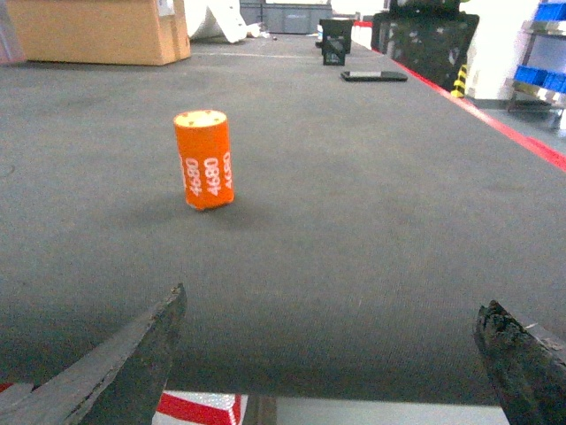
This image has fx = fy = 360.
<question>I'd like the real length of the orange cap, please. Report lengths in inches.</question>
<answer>That's around 3.4 inches.</answer>
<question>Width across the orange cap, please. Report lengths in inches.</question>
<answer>1.7 inches or so.</answer>
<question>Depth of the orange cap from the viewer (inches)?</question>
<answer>Somewhere near 11.9 inches.</answer>
